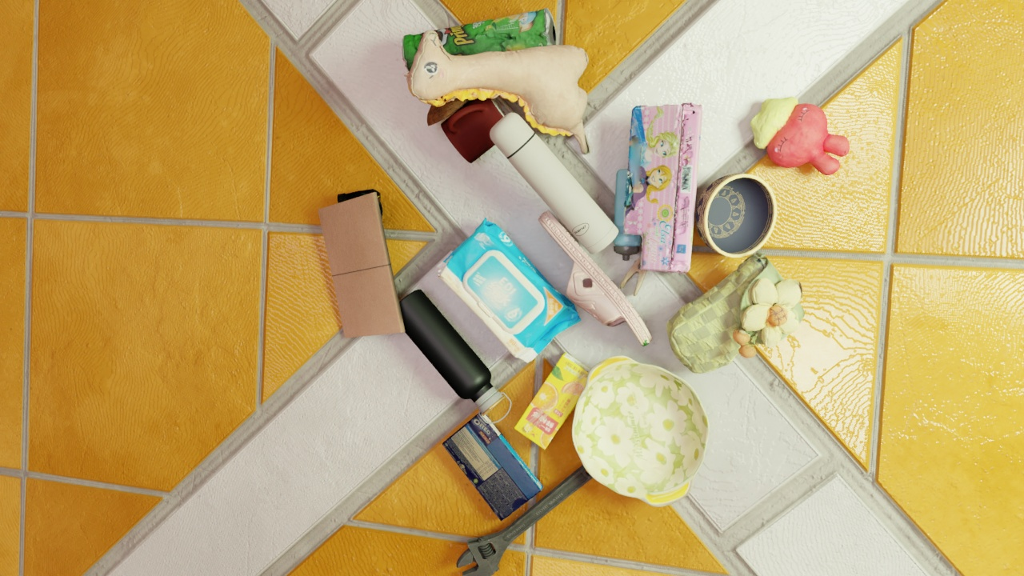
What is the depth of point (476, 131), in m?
1.03
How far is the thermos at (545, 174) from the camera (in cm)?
101.0
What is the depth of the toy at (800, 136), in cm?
99.4
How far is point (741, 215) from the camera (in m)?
0.97
